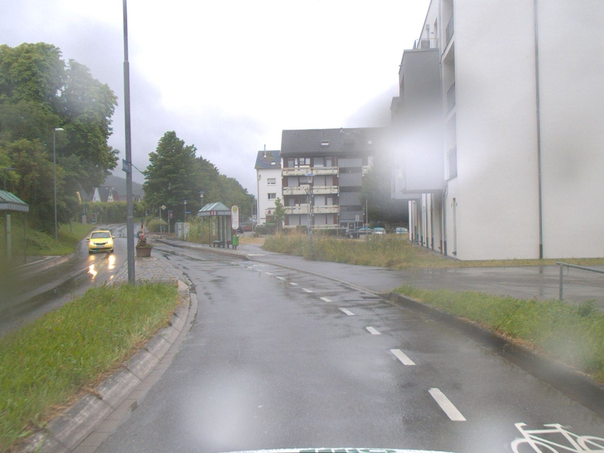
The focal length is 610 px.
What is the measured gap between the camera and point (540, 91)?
24914 millimetres

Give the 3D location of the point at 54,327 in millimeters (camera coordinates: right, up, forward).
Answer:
(-3039, -1180, 7566)

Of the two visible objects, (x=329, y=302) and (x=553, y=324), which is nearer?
(x=553, y=324)

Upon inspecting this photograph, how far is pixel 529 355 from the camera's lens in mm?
6961

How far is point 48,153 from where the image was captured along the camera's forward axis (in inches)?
1777

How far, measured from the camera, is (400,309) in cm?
1135

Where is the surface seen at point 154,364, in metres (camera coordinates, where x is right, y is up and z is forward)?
(-1.67, -1.48, 6.95)

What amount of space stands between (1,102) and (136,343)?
152 feet

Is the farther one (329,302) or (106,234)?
(106,234)

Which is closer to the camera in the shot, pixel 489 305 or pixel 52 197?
pixel 489 305

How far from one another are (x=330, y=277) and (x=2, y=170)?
82.7 feet

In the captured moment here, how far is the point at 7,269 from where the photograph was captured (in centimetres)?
2373

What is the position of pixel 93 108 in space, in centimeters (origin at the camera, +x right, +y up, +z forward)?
(-1772, 950, 5210)

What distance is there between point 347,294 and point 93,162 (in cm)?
4400

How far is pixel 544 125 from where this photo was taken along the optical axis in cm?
2490

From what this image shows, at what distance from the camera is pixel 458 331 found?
9.30 metres

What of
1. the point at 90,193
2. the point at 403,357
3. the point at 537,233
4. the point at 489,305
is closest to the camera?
the point at 403,357

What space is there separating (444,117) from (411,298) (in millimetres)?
18690

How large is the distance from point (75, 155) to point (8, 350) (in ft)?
160

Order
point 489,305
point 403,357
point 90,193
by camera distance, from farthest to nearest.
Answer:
point 90,193, point 489,305, point 403,357

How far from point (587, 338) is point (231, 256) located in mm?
28877

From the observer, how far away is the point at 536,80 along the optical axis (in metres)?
24.9

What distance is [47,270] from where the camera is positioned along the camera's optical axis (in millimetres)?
27716
